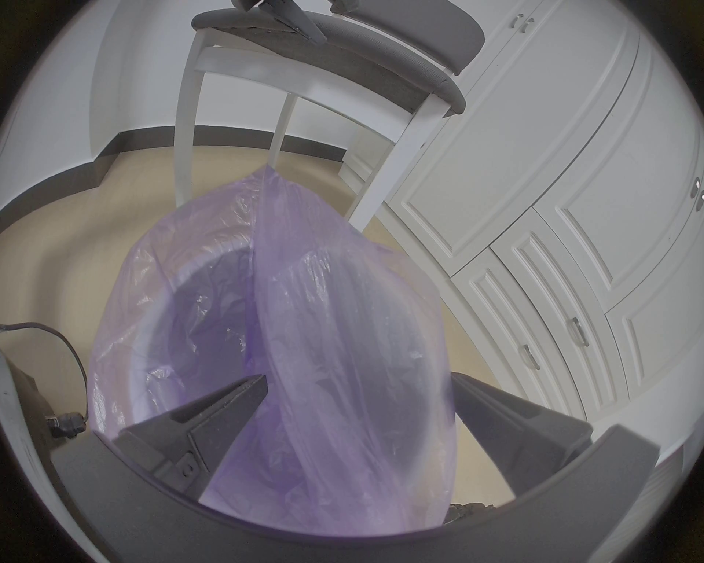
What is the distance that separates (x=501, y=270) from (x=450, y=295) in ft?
0.703

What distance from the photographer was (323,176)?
888 millimetres

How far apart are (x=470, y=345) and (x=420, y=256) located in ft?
1.304

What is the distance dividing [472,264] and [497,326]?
0.780 feet

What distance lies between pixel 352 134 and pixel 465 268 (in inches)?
40.38

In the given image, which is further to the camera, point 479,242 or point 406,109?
point 479,242

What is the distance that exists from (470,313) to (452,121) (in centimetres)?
69.2

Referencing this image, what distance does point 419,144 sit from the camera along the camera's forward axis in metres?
0.176

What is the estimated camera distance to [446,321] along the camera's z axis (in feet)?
2.098

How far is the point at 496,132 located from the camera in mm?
403

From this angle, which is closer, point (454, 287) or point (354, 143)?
point (454, 287)

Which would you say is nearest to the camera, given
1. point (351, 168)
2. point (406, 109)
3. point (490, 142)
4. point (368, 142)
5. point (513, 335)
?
point (406, 109)

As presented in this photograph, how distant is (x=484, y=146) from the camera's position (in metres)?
0.447

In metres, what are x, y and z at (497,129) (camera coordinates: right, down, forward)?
(0.453, -0.472, 0.397)

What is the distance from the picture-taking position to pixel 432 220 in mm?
656

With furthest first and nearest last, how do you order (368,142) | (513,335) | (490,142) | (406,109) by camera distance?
(368,142), (513,335), (490,142), (406,109)

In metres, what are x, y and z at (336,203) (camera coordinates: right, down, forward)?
(-0.064, -0.333, 0.773)

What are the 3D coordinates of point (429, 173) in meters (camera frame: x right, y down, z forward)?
(0.284, -0.394, 0.612)

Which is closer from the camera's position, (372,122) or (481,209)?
(372,122)

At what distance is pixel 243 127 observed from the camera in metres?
0.664

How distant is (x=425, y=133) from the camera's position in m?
0.167

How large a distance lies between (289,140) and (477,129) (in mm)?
879

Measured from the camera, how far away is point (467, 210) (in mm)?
552
